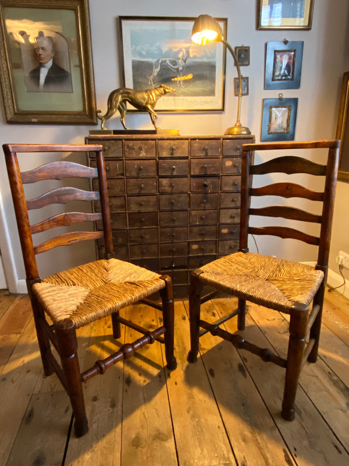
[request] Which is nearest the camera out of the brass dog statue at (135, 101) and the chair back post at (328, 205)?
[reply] The chair back post.
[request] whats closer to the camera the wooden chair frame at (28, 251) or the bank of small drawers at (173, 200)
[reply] The wooden chair frame.
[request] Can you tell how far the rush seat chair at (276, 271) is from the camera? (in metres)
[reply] 1.3m.
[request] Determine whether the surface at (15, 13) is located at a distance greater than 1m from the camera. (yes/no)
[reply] Yes.
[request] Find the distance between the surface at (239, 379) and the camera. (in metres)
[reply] 1.3m.
